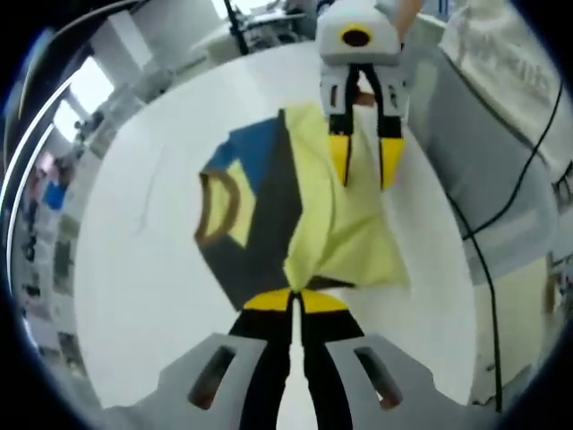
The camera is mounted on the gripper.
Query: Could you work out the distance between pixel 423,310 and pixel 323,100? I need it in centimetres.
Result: 26.7
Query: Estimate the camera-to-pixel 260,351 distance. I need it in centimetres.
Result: 5.0
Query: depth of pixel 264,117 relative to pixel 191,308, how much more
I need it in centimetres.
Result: 13.7
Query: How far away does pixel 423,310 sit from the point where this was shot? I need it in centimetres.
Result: 17.1
